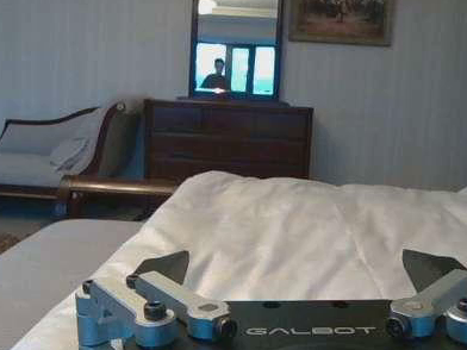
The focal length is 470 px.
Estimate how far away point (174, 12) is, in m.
3.60
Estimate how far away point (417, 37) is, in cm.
367.2
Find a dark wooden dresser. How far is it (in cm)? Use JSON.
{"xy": [193, 137], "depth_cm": 321.5}
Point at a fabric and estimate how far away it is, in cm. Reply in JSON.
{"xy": [278, 238], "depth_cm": 100.2}
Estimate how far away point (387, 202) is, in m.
1.43
